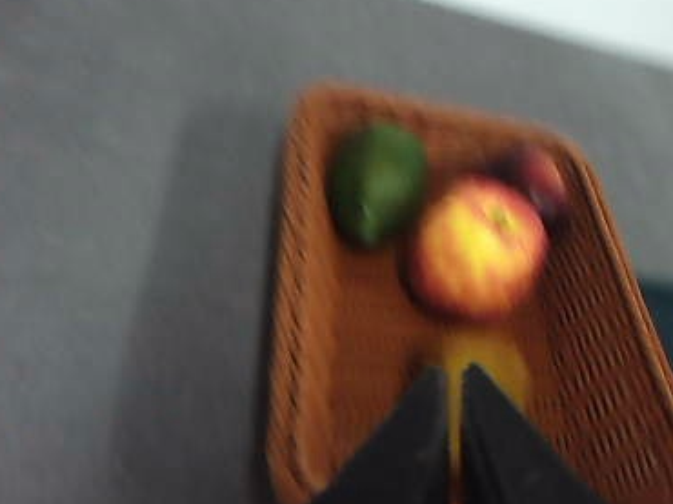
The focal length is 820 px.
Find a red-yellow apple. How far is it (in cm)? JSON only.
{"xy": [477, 244], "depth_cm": 41.5}
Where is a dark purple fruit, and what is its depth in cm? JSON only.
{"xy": [539, 175], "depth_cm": 47.6}
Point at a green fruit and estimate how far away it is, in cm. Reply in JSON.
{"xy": [377, 182], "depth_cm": 44.7}
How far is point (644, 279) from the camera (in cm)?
55.6
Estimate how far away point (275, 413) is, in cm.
31.6
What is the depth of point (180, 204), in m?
0.461
